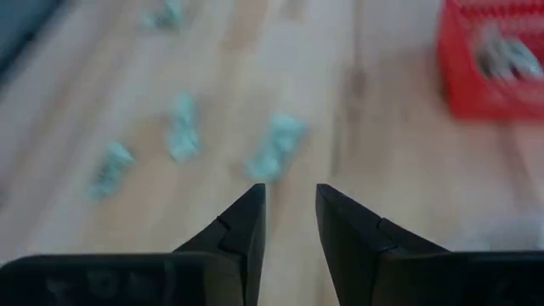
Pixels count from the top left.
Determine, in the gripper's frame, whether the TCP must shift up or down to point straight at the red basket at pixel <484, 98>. Up
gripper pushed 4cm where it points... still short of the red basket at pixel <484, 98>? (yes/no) Yes
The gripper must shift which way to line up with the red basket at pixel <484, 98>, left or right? Right
